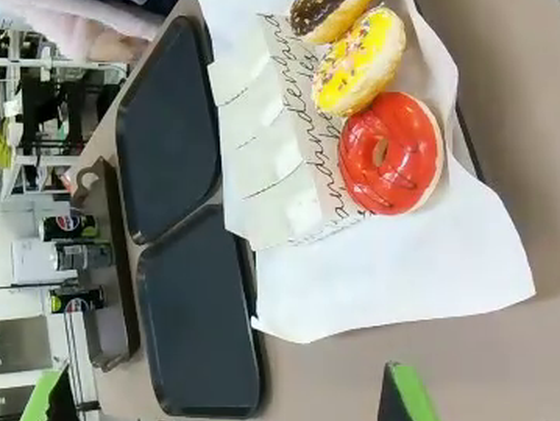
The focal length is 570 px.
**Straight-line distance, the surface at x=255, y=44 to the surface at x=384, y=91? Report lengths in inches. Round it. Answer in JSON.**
{"answer_in": 8}

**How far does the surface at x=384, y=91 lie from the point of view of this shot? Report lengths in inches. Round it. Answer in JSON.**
{"answer_in": 16}

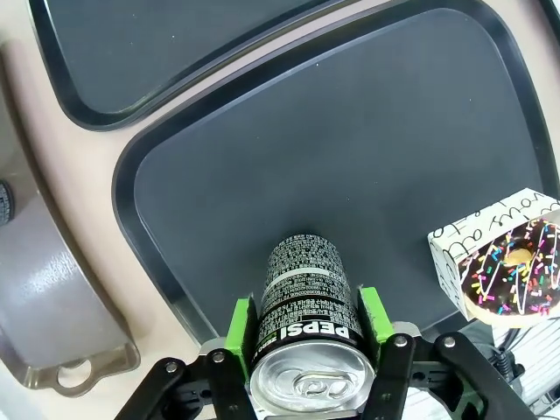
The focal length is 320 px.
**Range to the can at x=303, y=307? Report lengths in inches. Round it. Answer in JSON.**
{"answer_in": 5}

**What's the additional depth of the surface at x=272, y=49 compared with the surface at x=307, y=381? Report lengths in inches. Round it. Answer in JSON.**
{"answer_in": 4}

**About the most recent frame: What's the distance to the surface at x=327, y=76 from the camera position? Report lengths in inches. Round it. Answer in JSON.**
{"answer_in": 8}

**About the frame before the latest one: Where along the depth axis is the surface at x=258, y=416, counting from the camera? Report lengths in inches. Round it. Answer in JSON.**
{"answer_in": 25}

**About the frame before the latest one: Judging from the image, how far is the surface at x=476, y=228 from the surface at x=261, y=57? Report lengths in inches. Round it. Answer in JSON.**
{"answer_in": 12}

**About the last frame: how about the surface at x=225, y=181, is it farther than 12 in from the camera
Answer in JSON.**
{"answer": false}

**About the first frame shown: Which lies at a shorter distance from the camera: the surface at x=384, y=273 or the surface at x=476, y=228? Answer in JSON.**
{"answer": "surface at x=476, y=228"}

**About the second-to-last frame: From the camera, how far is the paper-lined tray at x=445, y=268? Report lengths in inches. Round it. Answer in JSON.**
{"answer_in": 15}

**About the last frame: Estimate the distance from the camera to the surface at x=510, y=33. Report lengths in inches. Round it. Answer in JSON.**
{"answer_in": 7}

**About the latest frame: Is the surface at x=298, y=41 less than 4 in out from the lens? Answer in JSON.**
{"answer": false}

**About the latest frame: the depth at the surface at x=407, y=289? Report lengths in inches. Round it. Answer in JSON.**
{"answer_in": 10}

